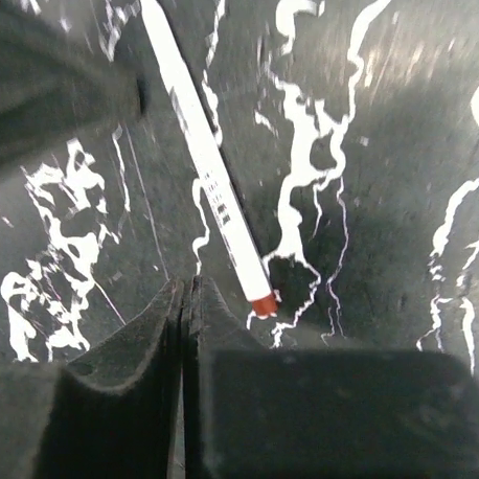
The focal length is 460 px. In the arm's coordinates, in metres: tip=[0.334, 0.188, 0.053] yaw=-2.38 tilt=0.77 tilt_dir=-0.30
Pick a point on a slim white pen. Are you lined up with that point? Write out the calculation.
Slim white pen: at (172, 65)
Where the gripper would land, going straight down: (228, 256)
Offset right in the picture ≈ -0.022 m
Offset up in the picture ≈ 0.074 m
Picture right, in the arm's axes = (cos(yaw), sin(yaw)) = (cos(-2.38), sin(-2.38)) = (-0.724, -0.690)
Picture up, in the arm's axes = (-sin(yaw), cos(yaw)) = (0.690, -0.724)
Move = offset right × picture right + offset up × picture up = -0.022 × (-0.724, -0.690) + 0.074 × (0.690, -0.724) = (0.067, -0.038) m
Target = tip + move = (0.334, 0.188) + (0.067, -0.038) = (0.401, 0.150) m
Length of the move = √(0.067² + (-0.038)²) = 0.077 m
Lined up (within 0.02 m)? 0.077 ≥ 0.02, so no
